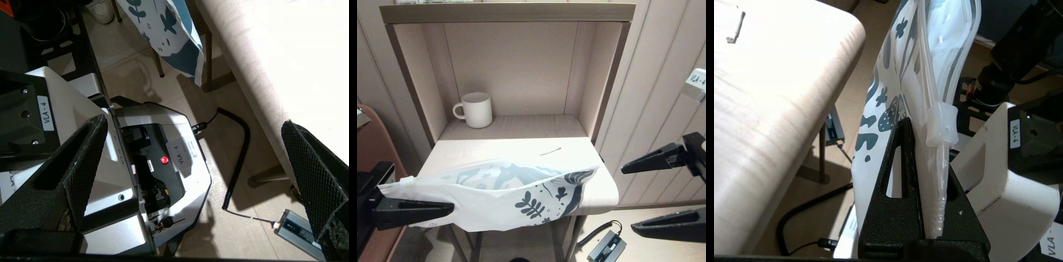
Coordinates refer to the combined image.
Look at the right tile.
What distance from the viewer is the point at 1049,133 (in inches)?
10.16

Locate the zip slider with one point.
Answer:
[942, 123]

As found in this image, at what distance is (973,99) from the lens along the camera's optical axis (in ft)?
1.999

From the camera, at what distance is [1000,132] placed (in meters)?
0.280

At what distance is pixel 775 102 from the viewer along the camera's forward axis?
281 millimetres

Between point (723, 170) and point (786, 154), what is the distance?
6.1cm

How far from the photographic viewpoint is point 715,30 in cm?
32.5

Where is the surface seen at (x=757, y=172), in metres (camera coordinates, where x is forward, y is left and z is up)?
(0.235, 0.131, -0.041)

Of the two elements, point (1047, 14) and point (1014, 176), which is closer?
point (1014, 176)

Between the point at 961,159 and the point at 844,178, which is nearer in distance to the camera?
the point at 961,159

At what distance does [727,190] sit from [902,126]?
19.2 cm

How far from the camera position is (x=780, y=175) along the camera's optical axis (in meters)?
0.254

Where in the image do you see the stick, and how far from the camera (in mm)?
[736,28], 328 mm

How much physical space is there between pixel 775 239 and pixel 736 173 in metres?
0.699

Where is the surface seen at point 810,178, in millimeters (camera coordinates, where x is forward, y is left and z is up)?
(932, 308, -189)

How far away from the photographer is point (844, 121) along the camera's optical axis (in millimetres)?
1116

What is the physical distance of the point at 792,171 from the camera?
27.5 centimetres

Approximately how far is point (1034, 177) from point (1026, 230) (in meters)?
0.072

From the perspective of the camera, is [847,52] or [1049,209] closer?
[1049,209]
